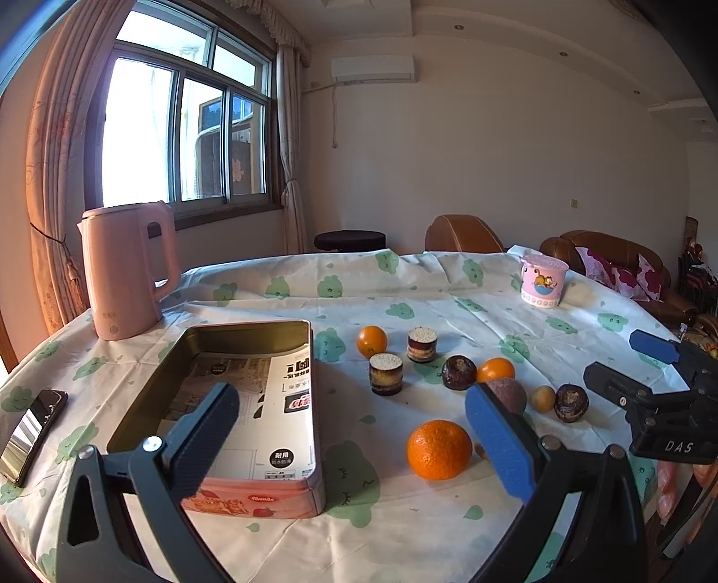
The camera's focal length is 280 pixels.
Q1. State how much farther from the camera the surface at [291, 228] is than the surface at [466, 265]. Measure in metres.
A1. 1.83

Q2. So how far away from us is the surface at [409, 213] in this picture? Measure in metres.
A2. 2.44

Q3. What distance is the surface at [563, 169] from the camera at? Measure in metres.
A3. 1.87

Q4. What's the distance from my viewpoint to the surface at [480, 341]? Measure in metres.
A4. 0.33

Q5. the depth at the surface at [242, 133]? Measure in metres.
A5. 1.77

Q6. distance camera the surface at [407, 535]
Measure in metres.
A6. 0.12

